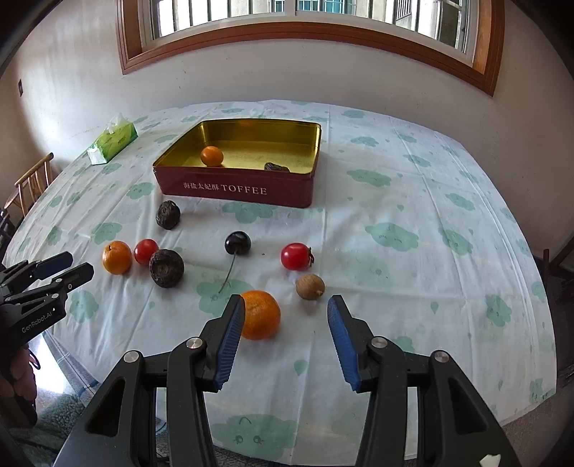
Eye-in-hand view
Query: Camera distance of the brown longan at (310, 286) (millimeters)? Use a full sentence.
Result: Relative to the camera, the brown longan at (310, 286) sits at a depth of 190 millimeters.
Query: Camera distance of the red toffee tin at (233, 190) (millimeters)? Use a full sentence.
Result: Relative to the camera, the red toffee tin at (233, 190) sits at a depth of 275 millimeters.
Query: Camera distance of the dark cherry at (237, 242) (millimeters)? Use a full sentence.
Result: Relative to the camera, the dark cherry at (237, 242) sits at a depth of 221 millimeters.
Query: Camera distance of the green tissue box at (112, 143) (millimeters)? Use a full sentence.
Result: Relative to the camera, the green tissue box at (112, 143) sits at a depth of 390 millimeters.
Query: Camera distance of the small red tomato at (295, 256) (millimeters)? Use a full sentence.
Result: Relative to the camera, the small red tomato at (295, 256) sits at a depth of 208 millimeters.
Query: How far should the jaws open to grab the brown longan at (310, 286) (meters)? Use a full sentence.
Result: For the brown longan at (310, 286), the width is 0.026 meters.
